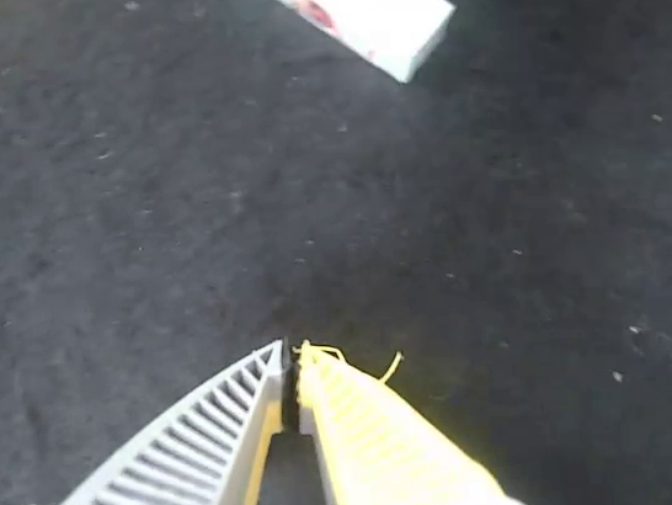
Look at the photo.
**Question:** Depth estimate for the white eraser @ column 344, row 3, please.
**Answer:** Around 135 millimetres

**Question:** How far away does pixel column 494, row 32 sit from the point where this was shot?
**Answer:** Around 144 millimetres

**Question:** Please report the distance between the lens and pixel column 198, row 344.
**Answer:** Around 135 millimetres

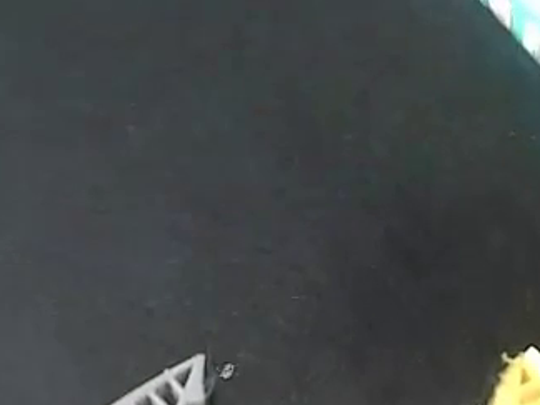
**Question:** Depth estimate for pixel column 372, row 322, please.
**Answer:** Around 192 millimetres

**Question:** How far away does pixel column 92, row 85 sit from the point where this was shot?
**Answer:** Around 260 millimetres

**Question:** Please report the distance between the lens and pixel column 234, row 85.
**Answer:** Around 236 millimetres

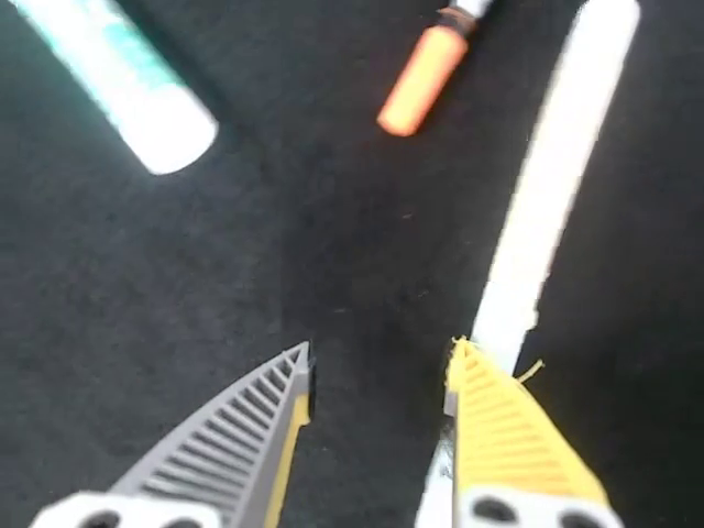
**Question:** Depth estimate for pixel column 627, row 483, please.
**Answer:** Around 133 millimetres

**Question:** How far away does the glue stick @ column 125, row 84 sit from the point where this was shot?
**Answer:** Around 126 millimetres

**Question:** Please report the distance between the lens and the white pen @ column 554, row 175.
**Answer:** Around 132 millimetres

